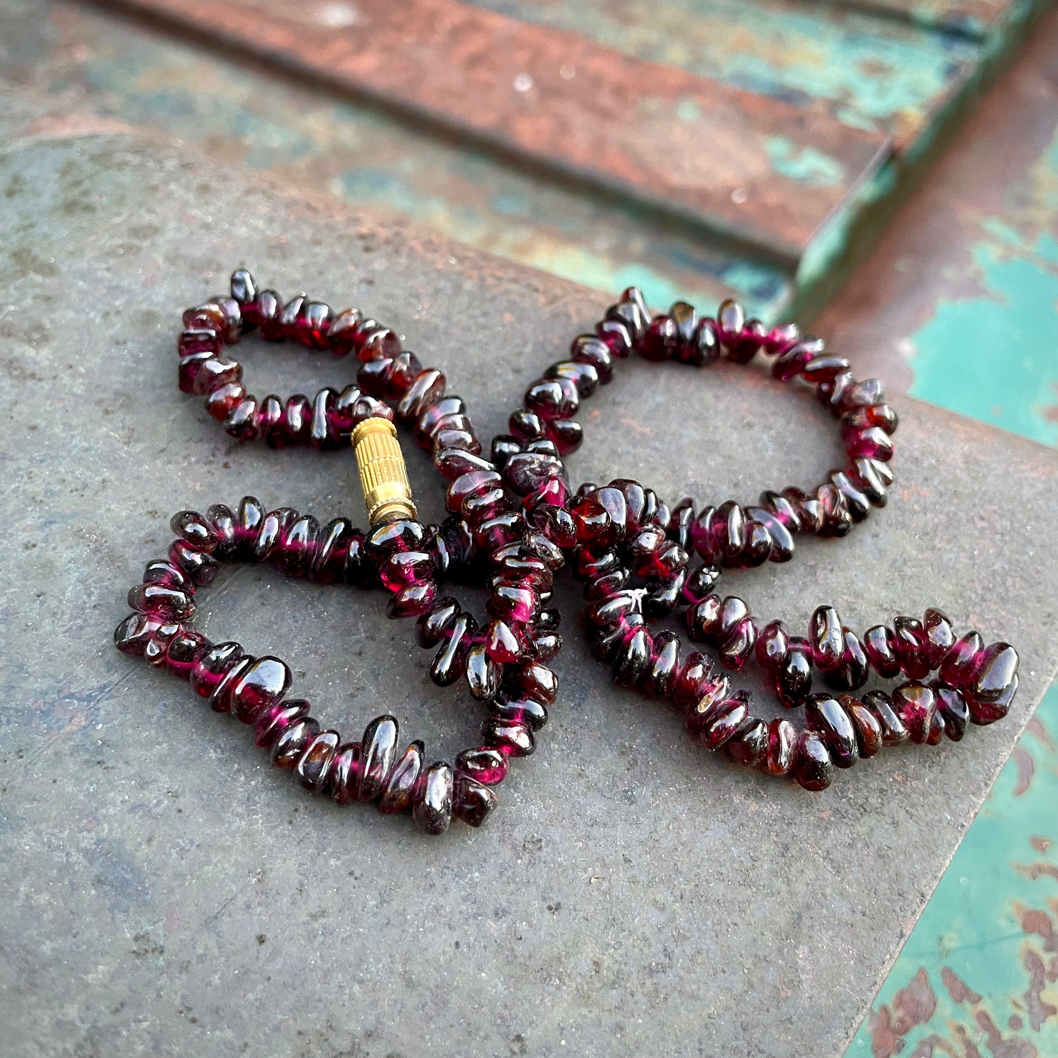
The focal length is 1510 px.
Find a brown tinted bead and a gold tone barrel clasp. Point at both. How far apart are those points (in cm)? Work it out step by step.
Brown tinted bead: pixel (833, 728), depth ≈ 16.8 cm
Gold tone barrel clasp: pixel (382, 472), depth ≈ 17.5 cm
Difference across the image ≈ 5.9 cm
Depth difference = 17.5 - 16.8 = 0.7 cm
Straight-line distance = √(difference across the image² + depth difference²) = √(5.9² + 0.7²) = 5.9 cm
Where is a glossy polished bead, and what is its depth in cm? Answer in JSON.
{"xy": [377, 756], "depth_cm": 16.2}
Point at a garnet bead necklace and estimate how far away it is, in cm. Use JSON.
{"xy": [534, 548], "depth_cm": 16.9}
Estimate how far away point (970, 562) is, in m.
0.188
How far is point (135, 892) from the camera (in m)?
0.159
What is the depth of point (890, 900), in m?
0.165
